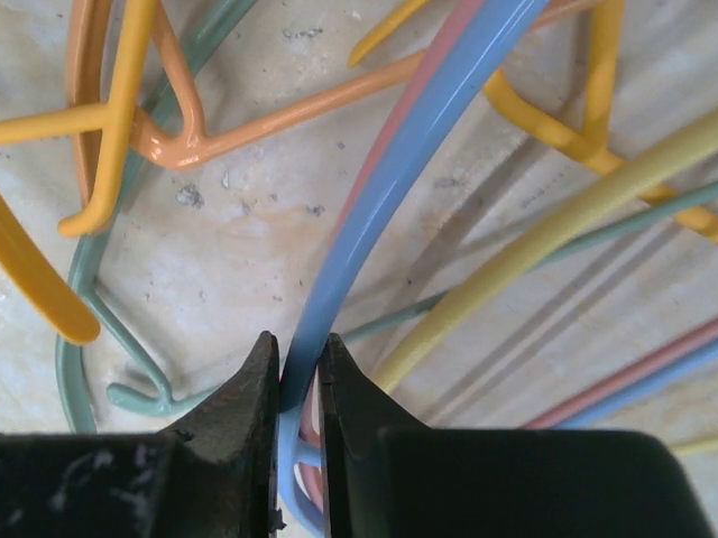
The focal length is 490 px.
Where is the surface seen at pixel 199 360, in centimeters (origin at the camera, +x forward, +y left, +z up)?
(19.3, 6.5, -3.7)

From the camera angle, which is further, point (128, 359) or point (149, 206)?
point (128, 359)

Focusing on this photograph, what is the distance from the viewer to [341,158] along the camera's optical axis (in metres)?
0.155

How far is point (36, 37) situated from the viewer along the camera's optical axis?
0.141 metres

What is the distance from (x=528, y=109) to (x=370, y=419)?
0.333ft

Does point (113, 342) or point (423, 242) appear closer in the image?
point (423, 242)

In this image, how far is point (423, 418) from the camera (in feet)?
0.658

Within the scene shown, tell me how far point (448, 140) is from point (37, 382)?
19.9cm

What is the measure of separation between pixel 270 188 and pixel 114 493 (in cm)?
13.7

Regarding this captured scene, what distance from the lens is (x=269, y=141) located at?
153 millimetres

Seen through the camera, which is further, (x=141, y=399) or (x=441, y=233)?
(x=141, y=399)

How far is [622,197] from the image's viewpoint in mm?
124

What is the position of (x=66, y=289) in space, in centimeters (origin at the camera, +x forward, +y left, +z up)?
(14.9, 9.5, -0.7)

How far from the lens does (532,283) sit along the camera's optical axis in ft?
0.563

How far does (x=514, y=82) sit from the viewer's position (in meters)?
0.143

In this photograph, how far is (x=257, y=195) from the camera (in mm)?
161

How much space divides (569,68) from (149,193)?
0.136 meters

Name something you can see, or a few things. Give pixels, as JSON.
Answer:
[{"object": "blue hanger", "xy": [404, 168]}, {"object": "pink hanger", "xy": [403, 111]}]
